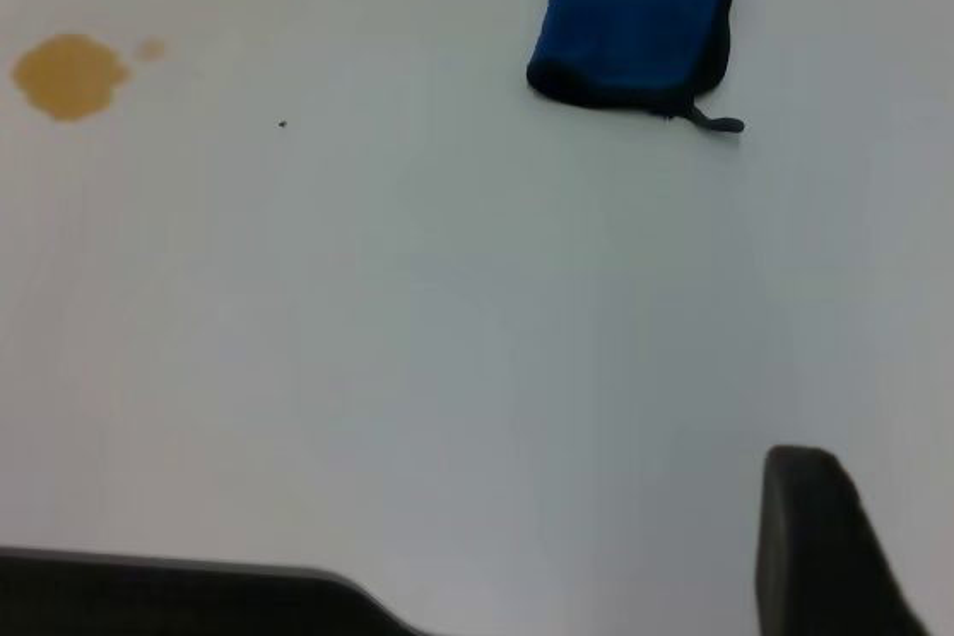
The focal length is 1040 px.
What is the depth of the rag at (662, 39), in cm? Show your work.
Actual size ≈ 11.1 cm
Endpoints: (545, 17), (729, 52)
Apparent size = sqrt((729 - 545)^2 + (52 - 17)^2) = 187 px
Distance = focal length * actual size / apparent size = 1040 * 11.1 / 187 = 61.7 cm
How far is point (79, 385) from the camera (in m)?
0.498
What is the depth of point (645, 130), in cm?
58.6
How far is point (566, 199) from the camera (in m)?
0.561
